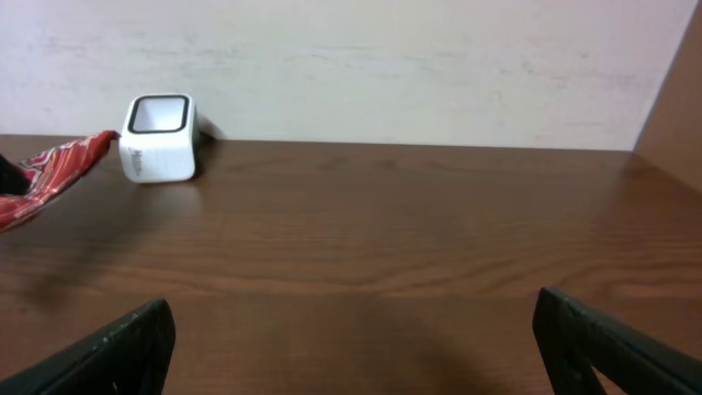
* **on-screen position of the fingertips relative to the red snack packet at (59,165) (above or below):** below
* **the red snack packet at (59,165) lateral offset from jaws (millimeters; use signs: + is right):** -240
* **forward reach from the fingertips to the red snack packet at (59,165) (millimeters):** 203
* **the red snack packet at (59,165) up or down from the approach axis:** down
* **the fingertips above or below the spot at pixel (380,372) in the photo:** above
